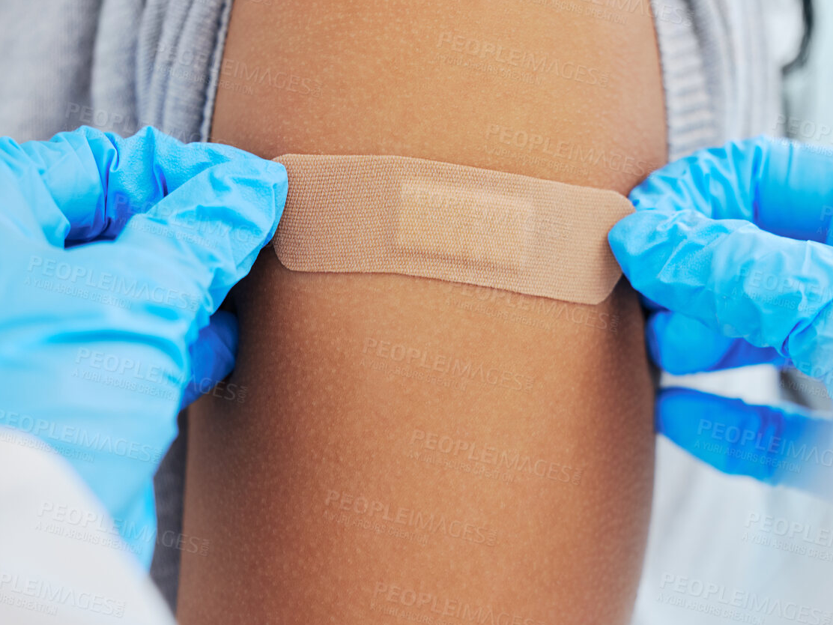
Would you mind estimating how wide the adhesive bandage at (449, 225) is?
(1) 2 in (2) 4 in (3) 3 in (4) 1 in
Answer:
(4)
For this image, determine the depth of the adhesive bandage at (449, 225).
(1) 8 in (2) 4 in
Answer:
(1)
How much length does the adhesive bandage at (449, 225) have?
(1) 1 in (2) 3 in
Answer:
(2)
